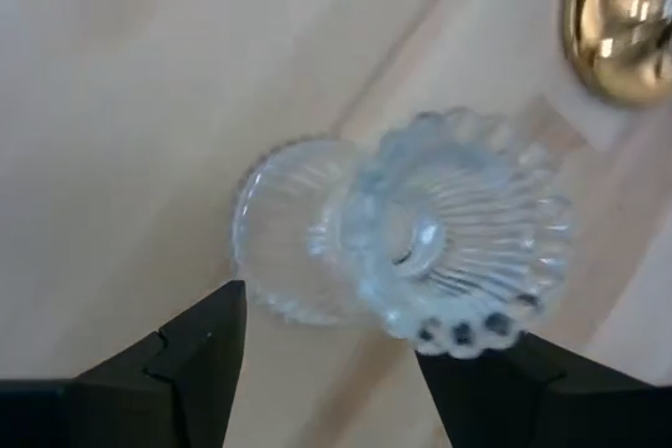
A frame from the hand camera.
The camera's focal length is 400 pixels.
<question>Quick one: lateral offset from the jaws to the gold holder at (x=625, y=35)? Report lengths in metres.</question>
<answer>Right: 0.136 m</answer>
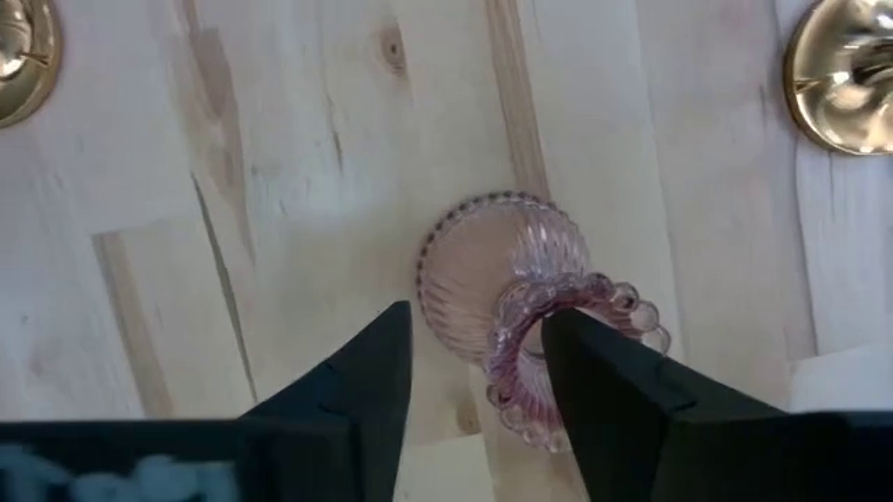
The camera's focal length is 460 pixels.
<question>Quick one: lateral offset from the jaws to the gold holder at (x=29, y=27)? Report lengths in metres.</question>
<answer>Left: 0.156 m</answer>
